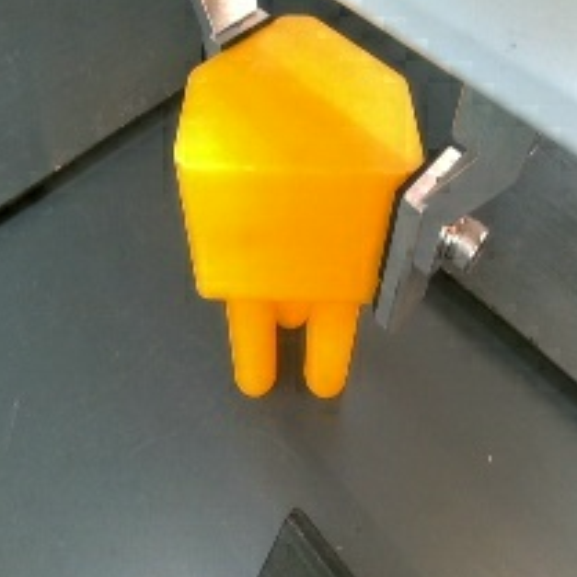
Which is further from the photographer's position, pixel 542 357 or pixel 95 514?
pixel 542 357

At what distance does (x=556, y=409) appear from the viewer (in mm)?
187

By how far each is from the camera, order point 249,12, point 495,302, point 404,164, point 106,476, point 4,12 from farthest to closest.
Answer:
point 4,12
point 495,302
point 106,476
point 249,12
point 404,164

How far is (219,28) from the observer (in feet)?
0.460

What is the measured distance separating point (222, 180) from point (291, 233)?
22 mm

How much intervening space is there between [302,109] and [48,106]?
0.193 meters

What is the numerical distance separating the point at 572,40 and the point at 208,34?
11.1cm

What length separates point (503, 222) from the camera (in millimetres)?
198

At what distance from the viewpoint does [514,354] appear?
0.659 feet

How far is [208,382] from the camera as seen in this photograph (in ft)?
0.631

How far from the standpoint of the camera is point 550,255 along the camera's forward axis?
7.40 inches

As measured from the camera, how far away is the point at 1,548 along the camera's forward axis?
6.20 inches

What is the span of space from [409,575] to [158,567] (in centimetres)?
9.2

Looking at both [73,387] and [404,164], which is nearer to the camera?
[404,164]

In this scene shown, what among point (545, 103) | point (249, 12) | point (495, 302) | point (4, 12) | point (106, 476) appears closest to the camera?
point (545, 103)

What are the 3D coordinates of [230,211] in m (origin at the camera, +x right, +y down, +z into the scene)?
(-0.016, -0.016, 0.117)

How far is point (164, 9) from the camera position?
28.1 cm

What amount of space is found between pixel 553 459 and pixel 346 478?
87mm

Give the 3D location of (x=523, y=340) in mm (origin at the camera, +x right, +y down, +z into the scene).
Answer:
(112, 19, 204)

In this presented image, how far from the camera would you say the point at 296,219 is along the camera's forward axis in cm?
11.9

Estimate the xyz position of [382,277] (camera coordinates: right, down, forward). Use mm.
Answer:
(28, -2, 129)

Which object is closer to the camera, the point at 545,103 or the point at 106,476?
the point at 545,103
